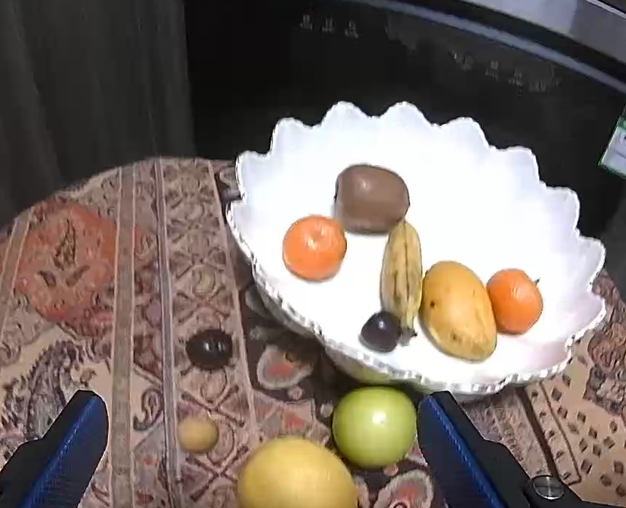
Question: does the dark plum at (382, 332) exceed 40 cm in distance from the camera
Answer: no

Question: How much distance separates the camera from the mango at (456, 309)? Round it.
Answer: That's 29 cm.

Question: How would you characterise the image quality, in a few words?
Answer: Slightly soft, with an overexposed bowl.

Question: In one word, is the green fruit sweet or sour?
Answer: Indeterminable.

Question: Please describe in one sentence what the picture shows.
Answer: A white bowl with a scalloped rim holds several fruits on a patterned cloth, with more fruits lying beside it and a gripper's fingers visible at the lower edge.

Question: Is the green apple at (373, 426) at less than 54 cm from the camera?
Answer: yes

